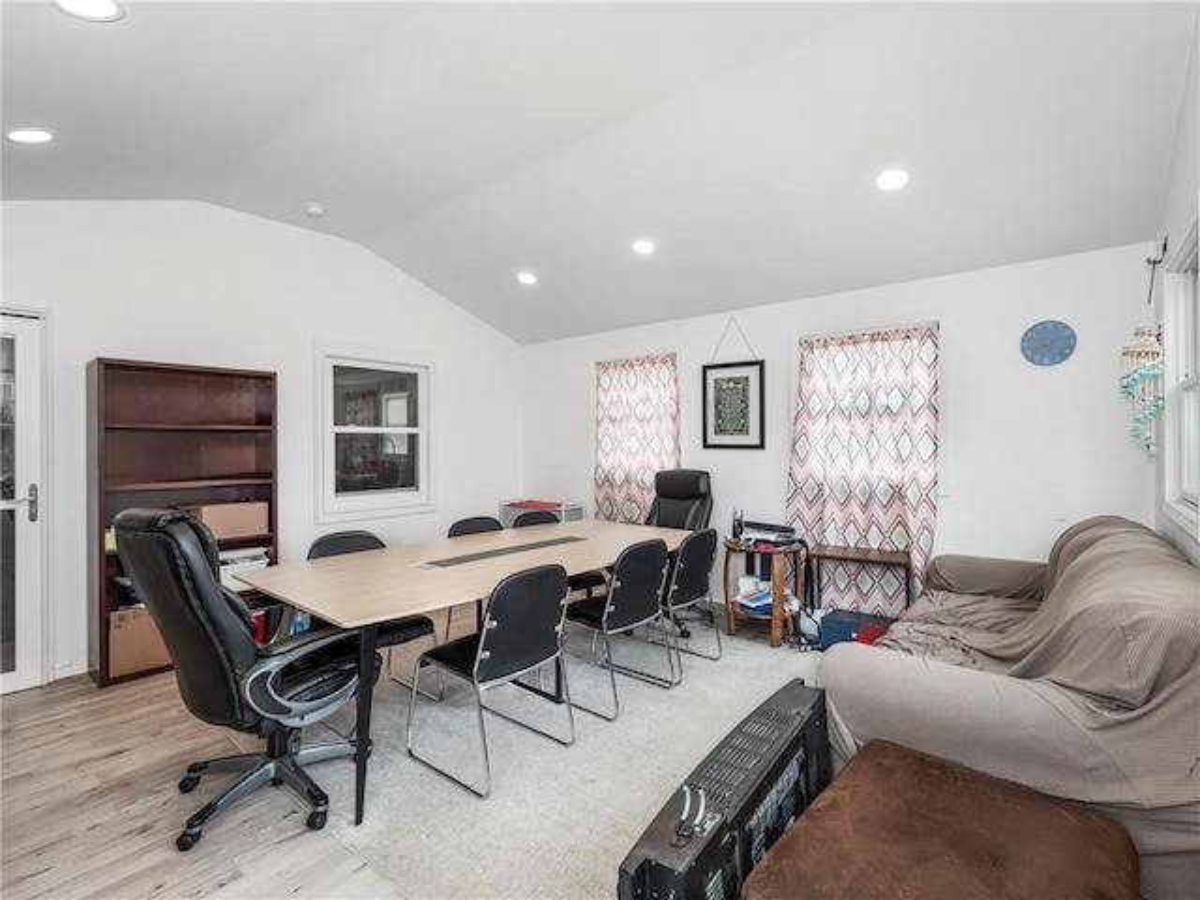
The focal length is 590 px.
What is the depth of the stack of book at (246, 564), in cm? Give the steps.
Edge pixels: (221, 561), (270, 561)
Physical span ≈ 30.7 cm
Span in pixels = 270 - 221 = 49 px
Depth = focal length · physical span / span in pixels = 590 · 30.7 / 49 = 369.7 cm
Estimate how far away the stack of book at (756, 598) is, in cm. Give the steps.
Edge pixels: (736, 600), (772, 600)
Physical span ≈ 24.7 cm
Span in pixels = 772 - 736 = 36 px
Depth = focal length · physical span / span in pixels = 590 · 24.7 / 36 = 404.8 cm
